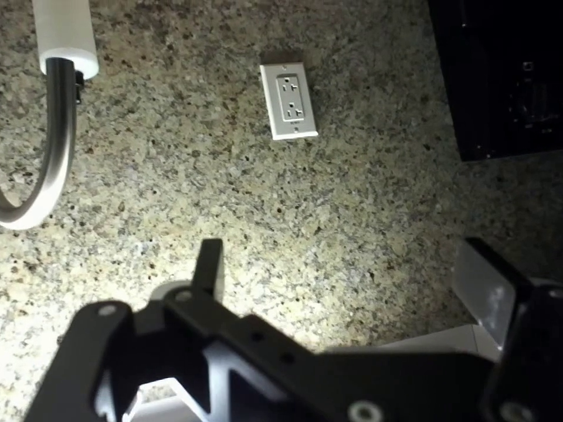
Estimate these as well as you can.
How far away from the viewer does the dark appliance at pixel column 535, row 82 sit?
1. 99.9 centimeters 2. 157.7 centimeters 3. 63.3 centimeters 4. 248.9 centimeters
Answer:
3. 63.3 centimeters
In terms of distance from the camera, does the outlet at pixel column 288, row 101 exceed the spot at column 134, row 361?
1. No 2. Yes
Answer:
2. Yes
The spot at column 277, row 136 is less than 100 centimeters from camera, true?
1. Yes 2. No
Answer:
1. Yes
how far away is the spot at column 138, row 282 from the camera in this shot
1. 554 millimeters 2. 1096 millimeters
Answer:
1. 554 millimeters
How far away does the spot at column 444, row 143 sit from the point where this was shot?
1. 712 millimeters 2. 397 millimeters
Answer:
1. 712 millimeters
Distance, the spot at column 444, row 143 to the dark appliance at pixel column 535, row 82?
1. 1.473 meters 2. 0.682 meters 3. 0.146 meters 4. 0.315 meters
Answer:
3. 0.146 meters
